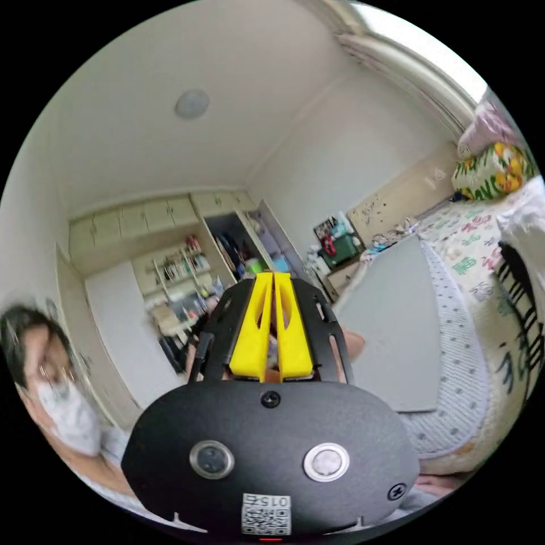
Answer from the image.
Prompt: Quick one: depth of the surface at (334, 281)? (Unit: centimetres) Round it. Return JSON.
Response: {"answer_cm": 205}

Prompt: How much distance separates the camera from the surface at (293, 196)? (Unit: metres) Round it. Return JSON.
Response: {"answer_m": 2.63}

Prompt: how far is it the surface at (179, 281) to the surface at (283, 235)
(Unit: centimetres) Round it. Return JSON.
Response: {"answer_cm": 197}

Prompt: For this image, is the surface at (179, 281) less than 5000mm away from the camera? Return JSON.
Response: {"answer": true}

